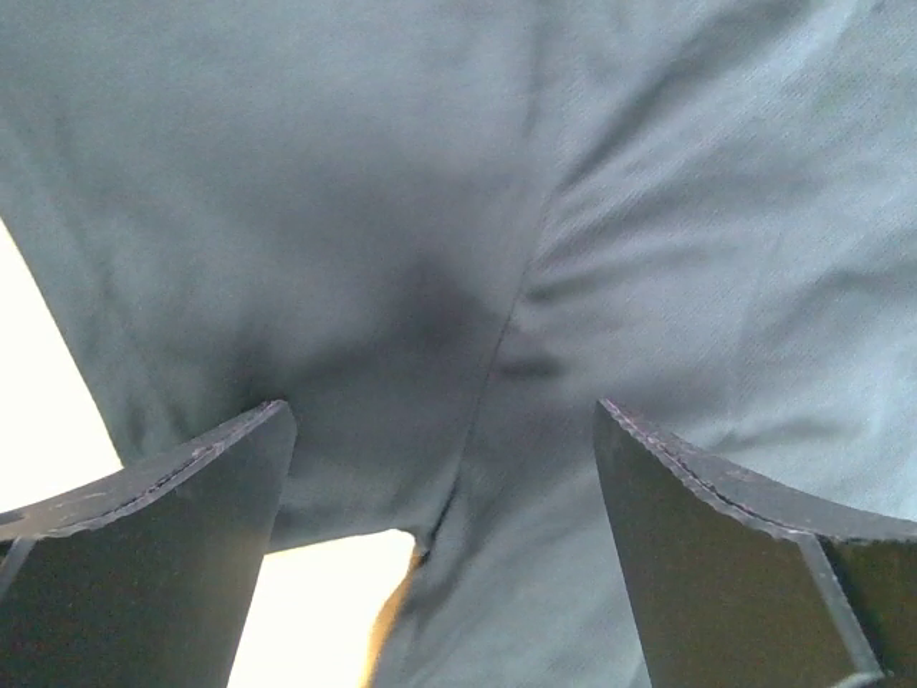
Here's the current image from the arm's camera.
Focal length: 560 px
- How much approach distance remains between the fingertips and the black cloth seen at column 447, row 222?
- About 37 millimetres along the axis.
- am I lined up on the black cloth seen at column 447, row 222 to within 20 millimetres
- no
